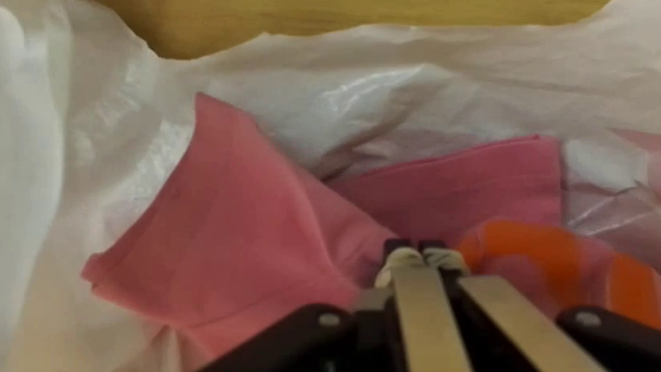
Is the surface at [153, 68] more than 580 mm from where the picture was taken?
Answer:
nope
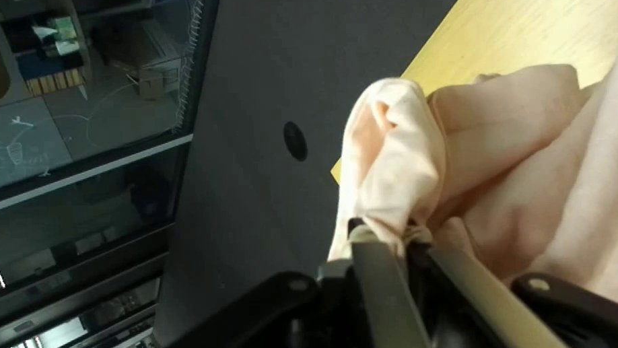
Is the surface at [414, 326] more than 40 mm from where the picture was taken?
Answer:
yep
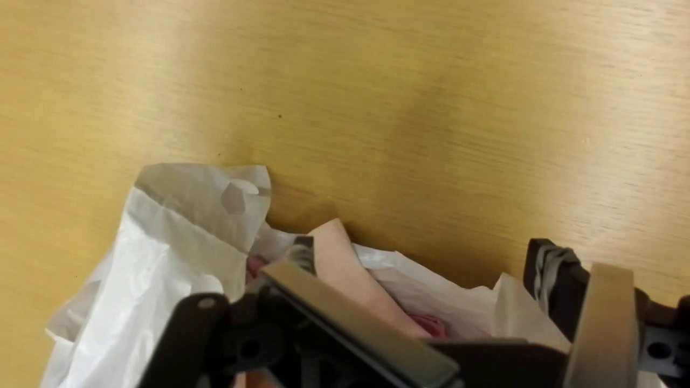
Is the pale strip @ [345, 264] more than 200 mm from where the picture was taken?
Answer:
yep
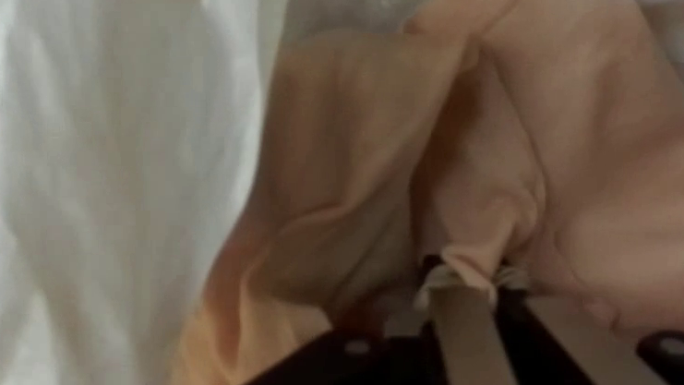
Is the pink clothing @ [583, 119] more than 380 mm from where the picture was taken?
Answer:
nope
